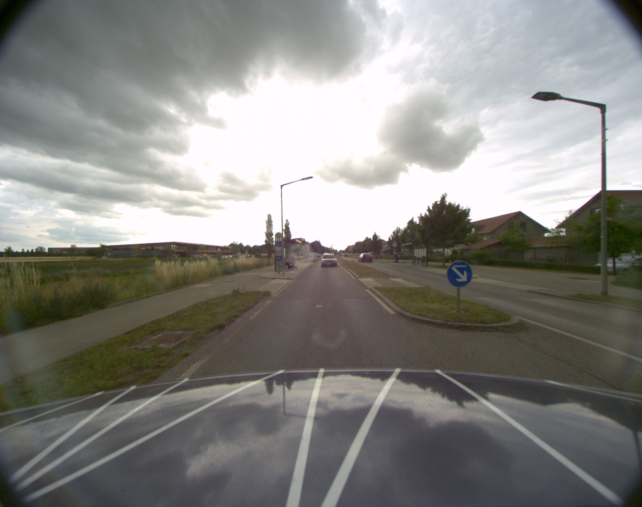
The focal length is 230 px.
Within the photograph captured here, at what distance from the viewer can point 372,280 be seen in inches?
505

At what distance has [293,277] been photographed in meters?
14.2

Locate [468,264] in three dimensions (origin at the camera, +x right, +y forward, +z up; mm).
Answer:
(18853, 29107, -1079)

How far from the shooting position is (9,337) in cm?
501

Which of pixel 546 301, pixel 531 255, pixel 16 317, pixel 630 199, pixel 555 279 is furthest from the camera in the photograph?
pixel 531 255

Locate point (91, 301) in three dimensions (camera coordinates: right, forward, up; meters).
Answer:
(-7.12, 6.96, -1.41)

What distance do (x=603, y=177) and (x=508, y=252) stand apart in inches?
1020

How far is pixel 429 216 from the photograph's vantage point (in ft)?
69.6

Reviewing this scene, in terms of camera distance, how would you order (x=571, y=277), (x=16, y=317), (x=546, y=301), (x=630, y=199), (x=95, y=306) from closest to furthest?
(x=16, y=317)
(x=95, y=306)
(x=546, y=301)
(x=571, y=277)
(x=630, y=199)

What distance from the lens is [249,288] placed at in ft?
35.1

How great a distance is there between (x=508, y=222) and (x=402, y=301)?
178 feet

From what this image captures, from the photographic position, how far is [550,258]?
113 ft

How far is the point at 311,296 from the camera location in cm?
867

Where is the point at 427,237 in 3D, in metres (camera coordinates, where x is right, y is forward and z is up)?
(9.85, 21.08, 1.72)

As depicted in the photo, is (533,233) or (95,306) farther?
(533,233)

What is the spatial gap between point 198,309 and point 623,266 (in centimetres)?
2716

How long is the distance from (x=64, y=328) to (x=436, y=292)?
1189 centimetres

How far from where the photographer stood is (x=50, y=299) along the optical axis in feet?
20.8

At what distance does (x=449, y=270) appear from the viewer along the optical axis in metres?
19.8

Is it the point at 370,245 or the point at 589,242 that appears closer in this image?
the point at 589,242

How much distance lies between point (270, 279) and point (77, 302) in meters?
8.18

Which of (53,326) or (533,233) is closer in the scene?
(53,326)

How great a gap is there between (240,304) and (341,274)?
1066 centimetres
